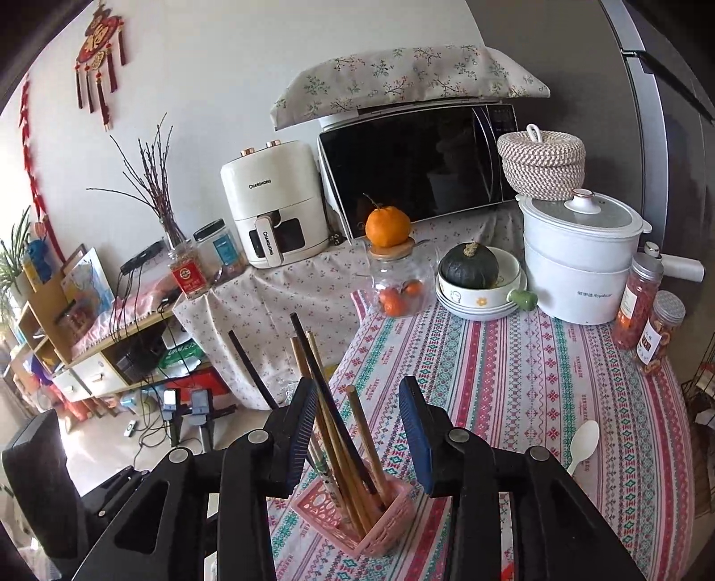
Question: what's the real distance point <502, 318> to point <286, 323>
Answer: 0.526 m

Question: Estimate the distance from the camera to point <236, 115>.
Answer: 0.619 m

Question: How far into the scene is point <327, 211>, counting from the camera?
Answer: 0.652 m

Question: Could you check if point <286, 323> is closer to the camera than 0.37 m? Write 1 for yes and 0 for no.
Answer: 0

Question: Which is the more faraway one, point <559, 458> or point <502, 318>?
Answer: Point <502, 318>

Question: What's the camera depth reading for point <473, 315>?
Answer: 0.425 m

Question: What distance separates point <338, 152> from the camera?
Answer: 0.467 m

